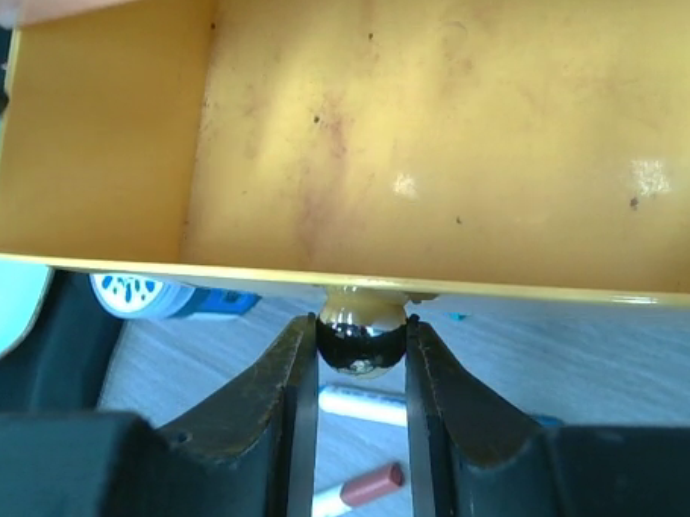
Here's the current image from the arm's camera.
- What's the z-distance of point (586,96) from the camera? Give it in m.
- 0.169 m
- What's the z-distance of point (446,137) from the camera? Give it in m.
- 0.186 m
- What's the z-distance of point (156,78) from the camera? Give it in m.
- 0.211 m
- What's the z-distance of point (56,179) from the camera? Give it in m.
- 0.185 m
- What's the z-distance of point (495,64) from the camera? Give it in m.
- 0.181 m
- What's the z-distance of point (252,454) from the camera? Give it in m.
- 0.067 m
